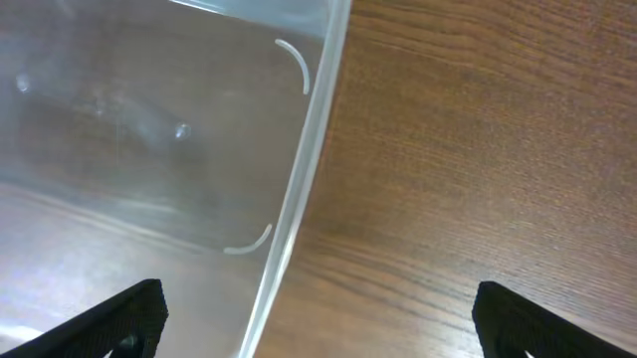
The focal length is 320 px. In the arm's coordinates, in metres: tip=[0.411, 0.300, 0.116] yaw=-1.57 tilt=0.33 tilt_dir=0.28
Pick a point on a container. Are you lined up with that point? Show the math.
Container: at (166, 93)
Spot straight below the gripper: (333, 209)
Error right in the picture: about -0.114 m
Error up in the picture: about 0.077 m
Picture right, in the arm's axes = (cos(yaw), sin(yaw)) = (cos(-1.57), sin(-1.57)) = (0.001, -1.000)
Picture up, in the arm's axes = (-sin(yaw), cos(yaw)) = (1.000, 0.001)
Move = error right * picture right + error up * picture up = -0.114 * (0.001, -1.000) + 0.077 * (1.000, 0.001) = (0.077, 0.114) m
New position = tip + move = (0.411, 0.300) + (0.077, 0.114) = (0.488, 0.414) m
Distance to move = sqrt(0.077^2 + 0.114^2) = 0.138 m
Lined up (within 0.02 m)? 0.138 >= 0.02, so no
